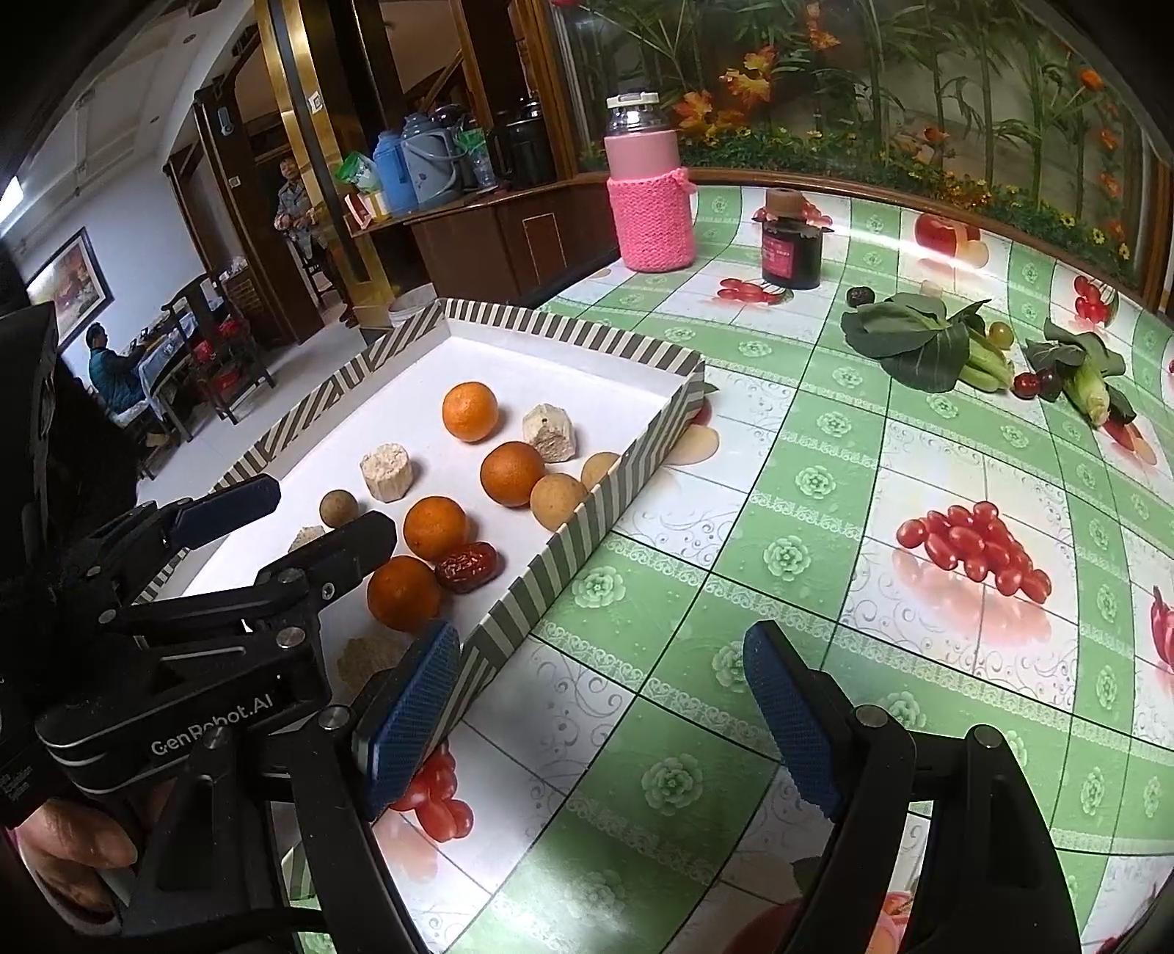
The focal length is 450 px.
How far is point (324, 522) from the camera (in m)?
0.216
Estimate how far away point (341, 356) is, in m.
2.398
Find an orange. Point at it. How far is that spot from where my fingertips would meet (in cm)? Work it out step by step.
Where the fingertips would meet: pixel (603, 629), depth ≈ 12.9 cm
Orange: pixel (470, 405), depth ≈ 23.6 cm
Forward = object depth − fingertip depth = 23.6 − 12.9 = 10.7 cm
Right of the fingertips ≈ -7.1 cm
Down from the fingertips ≈ -9.1 cm
Total distance = √(forward² + right² + down²) = √(10.7² + (-7.1)² + (-9.1)²) = 15.7 cm
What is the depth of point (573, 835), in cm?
12.2
